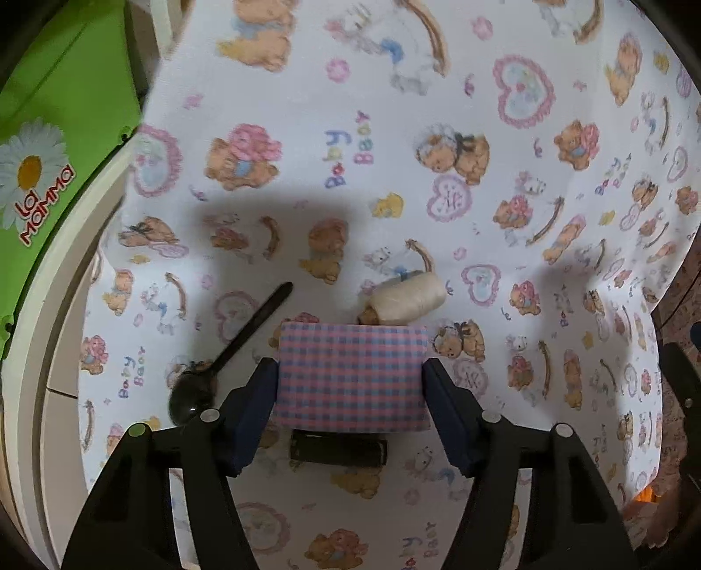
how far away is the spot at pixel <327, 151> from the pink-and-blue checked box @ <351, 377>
roughly 9.9 cm

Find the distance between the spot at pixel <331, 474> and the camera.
roughly 12.1 cm

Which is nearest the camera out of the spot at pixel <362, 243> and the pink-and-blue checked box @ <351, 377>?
the pink-and-blue checked box @ <351, 377>

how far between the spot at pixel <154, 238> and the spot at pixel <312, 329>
roughly 10.2 cm

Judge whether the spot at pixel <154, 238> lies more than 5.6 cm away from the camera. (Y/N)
Y

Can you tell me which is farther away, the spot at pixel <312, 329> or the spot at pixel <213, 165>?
the spot at pixel <312, 329>

